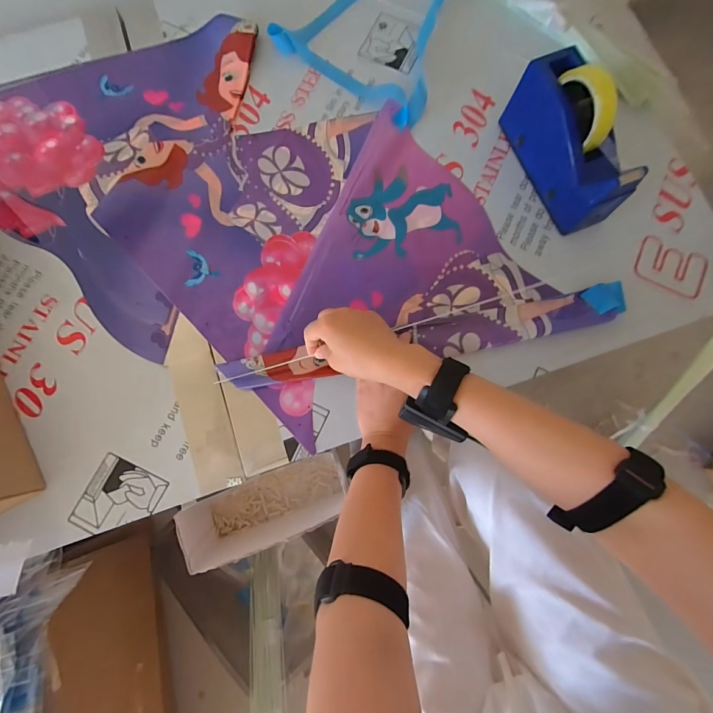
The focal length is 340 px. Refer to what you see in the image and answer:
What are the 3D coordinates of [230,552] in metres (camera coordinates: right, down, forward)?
(-0.164, 0.255, 0.449)

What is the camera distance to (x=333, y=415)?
0.444 m

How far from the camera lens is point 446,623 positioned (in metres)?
0.369

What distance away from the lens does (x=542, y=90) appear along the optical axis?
1.434ft

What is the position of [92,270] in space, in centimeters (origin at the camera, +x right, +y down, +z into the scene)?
(-36.8, -12.0, 48.0)

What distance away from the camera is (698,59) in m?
1.259

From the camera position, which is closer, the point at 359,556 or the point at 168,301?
the point at 359,556

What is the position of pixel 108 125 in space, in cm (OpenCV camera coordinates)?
(-37.5, -34.9, 52.1)

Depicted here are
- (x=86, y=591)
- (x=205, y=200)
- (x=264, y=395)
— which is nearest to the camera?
(x=264, y=395)

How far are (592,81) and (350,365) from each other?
429 mm

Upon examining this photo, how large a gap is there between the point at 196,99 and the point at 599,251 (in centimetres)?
63.8

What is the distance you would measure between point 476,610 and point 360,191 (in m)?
0.551

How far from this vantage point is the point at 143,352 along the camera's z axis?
46.0cm

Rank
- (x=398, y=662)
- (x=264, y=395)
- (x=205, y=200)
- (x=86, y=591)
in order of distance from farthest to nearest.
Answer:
(x=86, y=591) > (x=205, y=200) > (x=264, y=395) > (x=398, y=662)

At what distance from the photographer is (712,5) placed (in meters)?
1.243

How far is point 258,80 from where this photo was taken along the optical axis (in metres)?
0.537

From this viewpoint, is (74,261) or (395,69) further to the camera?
(395,69)

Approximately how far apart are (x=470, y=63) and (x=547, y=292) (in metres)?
0.410

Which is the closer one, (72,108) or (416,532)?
(416,532)

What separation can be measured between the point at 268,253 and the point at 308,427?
249mm

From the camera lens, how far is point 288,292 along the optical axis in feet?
1.555

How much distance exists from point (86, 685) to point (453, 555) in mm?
670

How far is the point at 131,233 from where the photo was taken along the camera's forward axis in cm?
48.3
